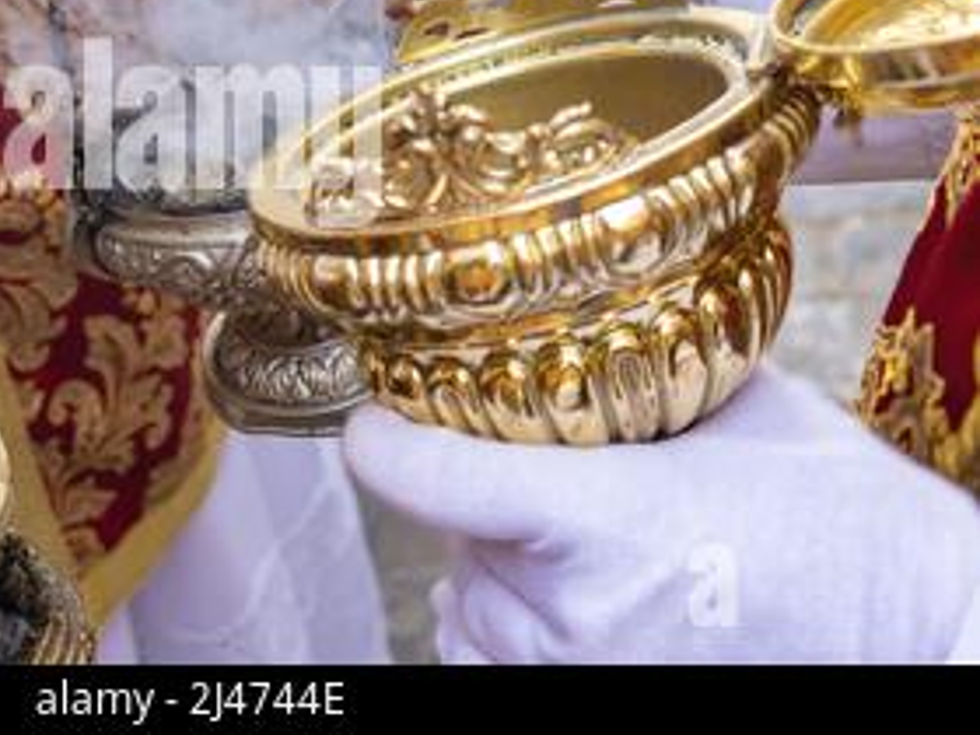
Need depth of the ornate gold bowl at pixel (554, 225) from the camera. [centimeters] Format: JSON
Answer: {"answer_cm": 119.8}
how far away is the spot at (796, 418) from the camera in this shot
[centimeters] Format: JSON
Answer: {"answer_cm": 127.7}
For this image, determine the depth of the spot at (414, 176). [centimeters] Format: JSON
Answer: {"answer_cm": 122.5}
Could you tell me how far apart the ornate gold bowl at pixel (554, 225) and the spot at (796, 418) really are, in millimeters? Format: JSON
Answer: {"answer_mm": 129}
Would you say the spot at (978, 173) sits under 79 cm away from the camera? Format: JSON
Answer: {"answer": false}
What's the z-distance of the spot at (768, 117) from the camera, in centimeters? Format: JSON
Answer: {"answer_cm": 123.4}
